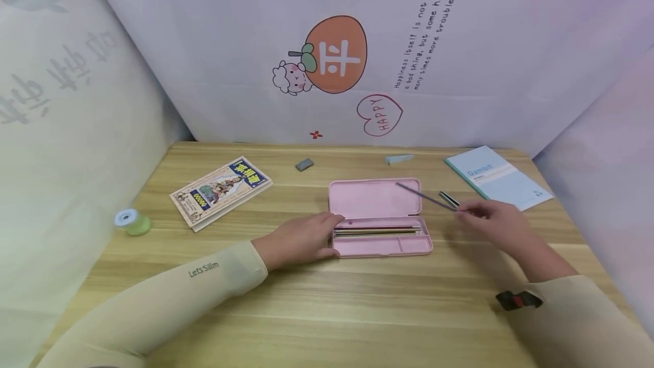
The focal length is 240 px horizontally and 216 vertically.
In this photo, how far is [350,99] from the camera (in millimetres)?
569

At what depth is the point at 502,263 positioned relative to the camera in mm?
479

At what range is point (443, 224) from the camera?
1.798ft

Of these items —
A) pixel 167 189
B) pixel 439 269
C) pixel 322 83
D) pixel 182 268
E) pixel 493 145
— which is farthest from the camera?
pixel 493 145

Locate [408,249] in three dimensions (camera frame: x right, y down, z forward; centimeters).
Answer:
(17.5, 14.7, 48.8)

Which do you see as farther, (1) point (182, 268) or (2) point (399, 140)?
(2) point (399, 140)

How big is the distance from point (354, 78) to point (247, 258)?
44.3 centimetres

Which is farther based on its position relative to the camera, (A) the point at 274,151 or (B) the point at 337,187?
(A) the point at 274,151

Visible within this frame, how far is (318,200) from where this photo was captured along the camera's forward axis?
0.57 m

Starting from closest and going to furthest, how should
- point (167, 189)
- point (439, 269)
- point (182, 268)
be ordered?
point (182, 268), point (439, 269), point (167, 189)

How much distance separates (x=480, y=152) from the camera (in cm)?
66.0

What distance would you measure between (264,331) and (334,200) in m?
0.29

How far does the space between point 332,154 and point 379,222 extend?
24.6 centimetres

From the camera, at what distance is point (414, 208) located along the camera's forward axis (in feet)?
1.77

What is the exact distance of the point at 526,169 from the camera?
24.87 inches

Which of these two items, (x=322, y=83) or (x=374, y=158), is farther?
(x=374, y=158)

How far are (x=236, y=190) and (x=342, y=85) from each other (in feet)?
1.19

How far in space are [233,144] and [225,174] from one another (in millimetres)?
133

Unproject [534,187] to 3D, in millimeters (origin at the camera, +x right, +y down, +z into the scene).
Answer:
(515, 10, 587)

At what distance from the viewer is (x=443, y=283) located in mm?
453

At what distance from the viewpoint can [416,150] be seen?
675 mm

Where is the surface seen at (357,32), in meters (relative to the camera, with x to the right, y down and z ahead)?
(0.066, -0.305, 0.441)

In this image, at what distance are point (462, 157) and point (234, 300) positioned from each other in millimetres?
656
